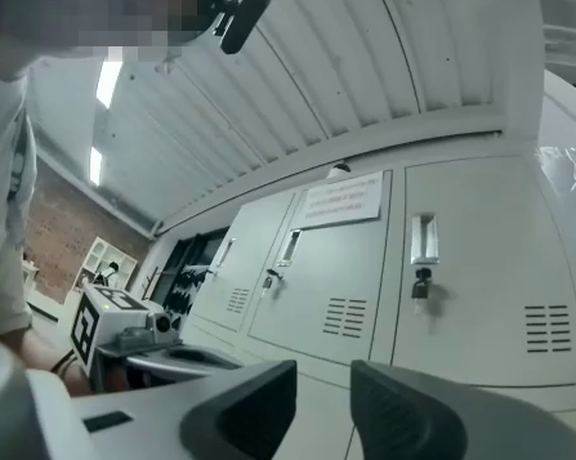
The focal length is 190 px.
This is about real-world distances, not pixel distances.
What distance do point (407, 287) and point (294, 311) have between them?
20.4 cm

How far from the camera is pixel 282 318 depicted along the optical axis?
345 mm

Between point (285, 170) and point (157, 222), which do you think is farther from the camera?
point (157, 222)

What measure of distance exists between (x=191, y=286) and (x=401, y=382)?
286.3 centimetres

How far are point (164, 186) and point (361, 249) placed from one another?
350.1 cm

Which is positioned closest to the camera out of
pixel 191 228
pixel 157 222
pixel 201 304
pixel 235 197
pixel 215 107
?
pixel 201 304

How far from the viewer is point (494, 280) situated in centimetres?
16.4

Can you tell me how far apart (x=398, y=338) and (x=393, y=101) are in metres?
1.473

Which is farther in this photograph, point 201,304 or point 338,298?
point 201,304

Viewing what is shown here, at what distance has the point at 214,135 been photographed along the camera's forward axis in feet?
6.228

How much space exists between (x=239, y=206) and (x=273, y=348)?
2.120 metres

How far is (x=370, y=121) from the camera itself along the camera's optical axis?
1301 mm

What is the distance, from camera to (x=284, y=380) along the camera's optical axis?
0.079m

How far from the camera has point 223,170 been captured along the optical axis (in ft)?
7.540

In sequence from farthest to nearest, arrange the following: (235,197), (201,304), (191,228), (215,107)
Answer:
(191,228)
(235,197)
(215,107)
(201,304)

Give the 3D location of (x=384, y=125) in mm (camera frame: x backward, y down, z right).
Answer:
(-1220, -765, 646)

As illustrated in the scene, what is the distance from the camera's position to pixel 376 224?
1.132 ft

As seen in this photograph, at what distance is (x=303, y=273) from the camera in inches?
15.06

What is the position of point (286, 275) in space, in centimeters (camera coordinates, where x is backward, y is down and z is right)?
(-41.0, 9.6, -0.4)

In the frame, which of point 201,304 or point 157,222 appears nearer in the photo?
point 201,304

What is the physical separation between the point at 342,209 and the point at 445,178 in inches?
8.97

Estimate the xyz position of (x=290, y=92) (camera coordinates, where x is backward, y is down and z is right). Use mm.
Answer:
(-1336, -1020, -12)

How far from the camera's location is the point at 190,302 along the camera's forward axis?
228.2 cm
